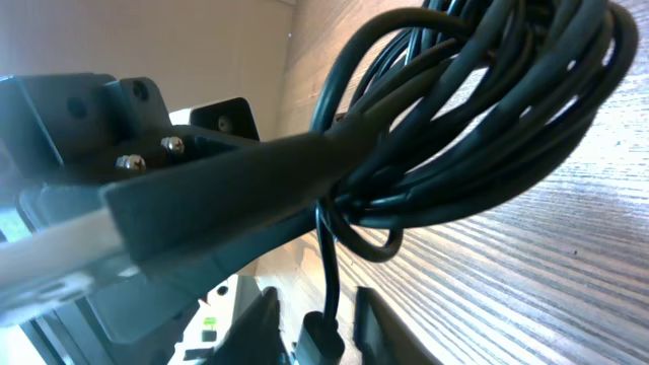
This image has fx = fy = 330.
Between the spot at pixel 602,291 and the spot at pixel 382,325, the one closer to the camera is the spot at pixel 382,325.
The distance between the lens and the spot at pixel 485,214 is 20 centimeters.
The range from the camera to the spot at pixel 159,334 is 11 centimeters.
